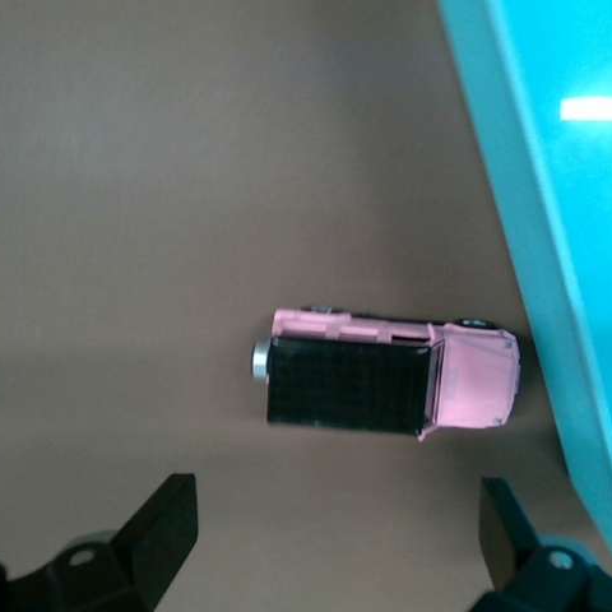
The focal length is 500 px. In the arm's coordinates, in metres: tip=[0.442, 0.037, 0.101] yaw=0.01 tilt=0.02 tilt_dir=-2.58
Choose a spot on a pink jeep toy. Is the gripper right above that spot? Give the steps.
Pink jeep toy: pixel (337, 369)
Going straight down, the gripper lands at: (352, 418)
Offset right in the image ≈ -0.007 m
Offset up in the image ≈ 0.024 m
Image right, in the arm's axes = (cos(yaw), sin(yaw)) = (cos(0.01), sin(0.01)) = (1.000, 0.010)
Image up, in the arm's axes = (-sin(yaw), cos(yaw)) = (-0.010, 1.000)
Move = offset right * image right + offset up * image up = -0.007 * (1.000, 0.010) + 0.024 * (-0.010, 1.000) = (-0.007, 0.024) m
Goal = tip + move = (0.442, 0.037) + (-0.007, 0.024) = (0.435, 0.061) m
Length of the move = sqrt((-0.007)^2 + 0.024^2) = 0.025 m
Lined up (within 0.02 m)? 0.025 >= 0.02, so no
